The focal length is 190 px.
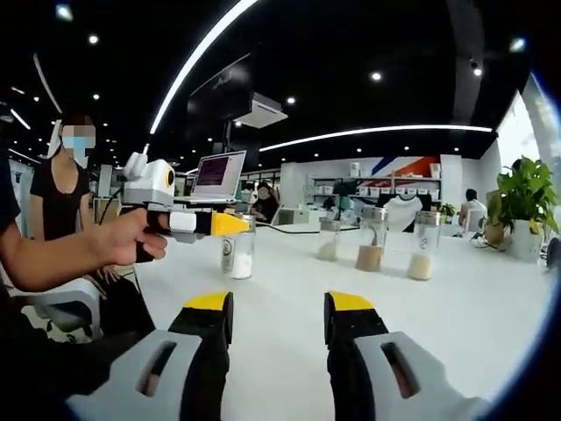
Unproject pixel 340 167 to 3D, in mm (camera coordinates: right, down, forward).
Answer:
(1928, -1346, 5470)

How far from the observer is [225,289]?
0.735ft

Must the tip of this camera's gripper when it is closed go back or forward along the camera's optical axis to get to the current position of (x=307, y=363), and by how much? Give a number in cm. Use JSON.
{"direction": "back", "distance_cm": 2.4}

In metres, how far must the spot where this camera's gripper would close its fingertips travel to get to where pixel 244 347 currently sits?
0.070

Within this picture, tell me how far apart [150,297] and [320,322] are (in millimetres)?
195

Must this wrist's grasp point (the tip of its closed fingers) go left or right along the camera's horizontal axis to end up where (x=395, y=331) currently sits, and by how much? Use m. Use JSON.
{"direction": "right", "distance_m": 0.106}

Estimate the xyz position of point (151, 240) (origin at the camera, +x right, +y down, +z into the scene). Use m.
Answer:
(-0.174, 0.042, 0.207)

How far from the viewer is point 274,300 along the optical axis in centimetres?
21.0

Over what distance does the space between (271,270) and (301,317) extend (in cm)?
14.8

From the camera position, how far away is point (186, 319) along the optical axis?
0.060 meters

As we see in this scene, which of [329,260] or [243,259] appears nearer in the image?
[243,259]

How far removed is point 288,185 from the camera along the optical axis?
18.708ft

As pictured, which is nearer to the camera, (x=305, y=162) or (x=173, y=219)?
(x=173, y=219)

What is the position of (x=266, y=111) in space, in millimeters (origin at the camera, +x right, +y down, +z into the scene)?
(-230, -1761, 2987)

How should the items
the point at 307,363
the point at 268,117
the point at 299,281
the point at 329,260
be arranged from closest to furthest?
the point at 307,363 → the point at 299,281 → the point at 329,260 → the point at 268,117

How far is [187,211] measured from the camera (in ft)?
0.652

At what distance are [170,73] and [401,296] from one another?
360.9cm

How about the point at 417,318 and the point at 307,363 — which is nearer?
the point at 307,363

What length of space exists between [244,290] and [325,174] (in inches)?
225.30

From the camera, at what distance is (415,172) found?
3.948 metres

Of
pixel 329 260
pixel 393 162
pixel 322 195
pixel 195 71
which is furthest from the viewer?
pixel 322 195

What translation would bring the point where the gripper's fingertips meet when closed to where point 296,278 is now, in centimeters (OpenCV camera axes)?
(1.8, 5.5, 15.7)

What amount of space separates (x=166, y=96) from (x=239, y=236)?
3.288m

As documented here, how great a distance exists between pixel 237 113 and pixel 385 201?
1131 mm

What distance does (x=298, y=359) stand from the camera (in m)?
0.109

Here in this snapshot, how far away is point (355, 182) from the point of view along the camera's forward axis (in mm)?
3748

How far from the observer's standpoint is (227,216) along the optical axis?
215mm
